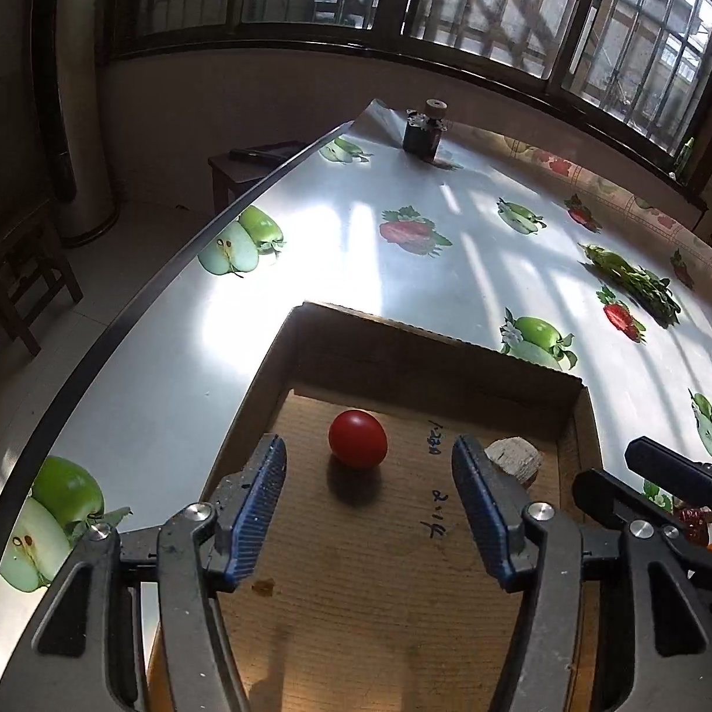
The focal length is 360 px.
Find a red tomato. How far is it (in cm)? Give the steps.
Pixel: (358, 438)
Endpoints: (328, 428), (387, 452)
Apparent span = sqrt((387 - 328)**2 + (452 - 428)**2) = 64 px
Actual span ~ 3.4 cm
Depth = focal length * actual span / apparent span = 360 * 3.4 / 64 = 19.1 cm
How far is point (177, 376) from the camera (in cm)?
20.1
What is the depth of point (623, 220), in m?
0.519
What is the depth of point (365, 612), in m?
0.143
